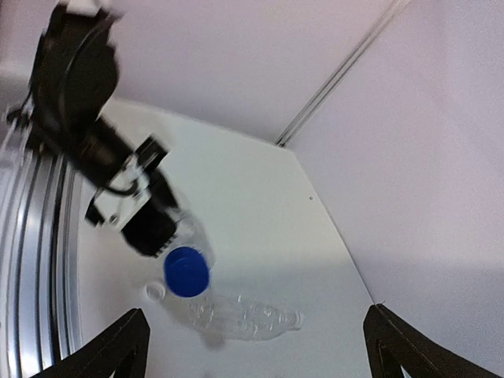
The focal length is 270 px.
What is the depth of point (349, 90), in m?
0.82
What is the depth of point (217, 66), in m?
0.72
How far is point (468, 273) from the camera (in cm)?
47.4
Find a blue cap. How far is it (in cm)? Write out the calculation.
Position in the image: (186, 268)
Opposite edges: (164, 272), (209, 272)
Size in the image = 209 - 164 = 45 px
True size ~ 2.8 cm
Distance = focal length * true size / size in the image = 270 * 2.8 / 45 = 16.8 cm
